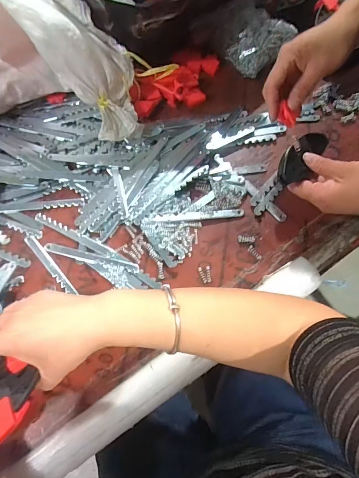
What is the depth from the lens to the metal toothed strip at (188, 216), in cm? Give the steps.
Edge pixels: (145, 219), (244, 213)
Real size parallel to the image plane ≈ 14.4 cm
Size in pixels = √((244 - 145)² + (219 - 213)²) = 99 px
Focal length ≈ 340 px
Distance = focal length · real size / size in pixels = 340 · 14.4 / 99 = 49.5 cm
